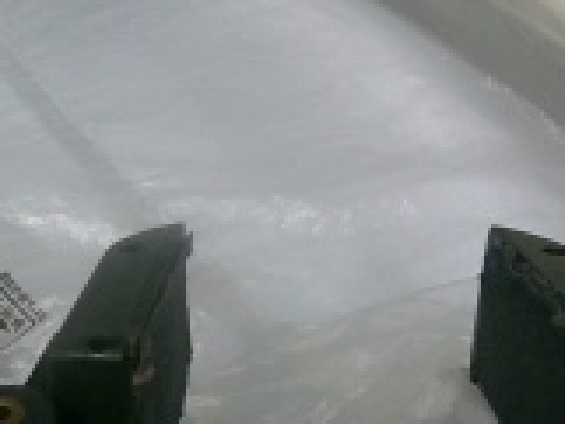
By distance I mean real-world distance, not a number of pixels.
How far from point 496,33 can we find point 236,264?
0.112 meters

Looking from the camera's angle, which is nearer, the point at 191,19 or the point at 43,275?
the point at 43,275

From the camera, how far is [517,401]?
90 millimetres

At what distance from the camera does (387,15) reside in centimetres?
23.2

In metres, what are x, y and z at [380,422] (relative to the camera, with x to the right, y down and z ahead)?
(0.018, 0.039, 0.140)

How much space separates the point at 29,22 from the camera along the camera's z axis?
0.227 m

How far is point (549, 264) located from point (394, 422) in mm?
58

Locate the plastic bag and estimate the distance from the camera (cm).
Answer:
(219, 61), 21.4 cm

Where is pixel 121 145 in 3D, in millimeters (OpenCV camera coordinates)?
(-41, -17, 192)

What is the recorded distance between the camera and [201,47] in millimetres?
218

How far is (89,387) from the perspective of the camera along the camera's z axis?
0.236 feet

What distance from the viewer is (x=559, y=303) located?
0.269ft

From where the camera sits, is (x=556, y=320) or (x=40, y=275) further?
(x=40, y=275)

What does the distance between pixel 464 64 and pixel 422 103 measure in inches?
0.98

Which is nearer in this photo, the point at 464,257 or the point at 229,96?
the point at 464,257

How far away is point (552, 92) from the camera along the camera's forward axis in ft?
0.700

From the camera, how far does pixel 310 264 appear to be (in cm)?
16.9

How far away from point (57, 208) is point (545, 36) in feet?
0.475
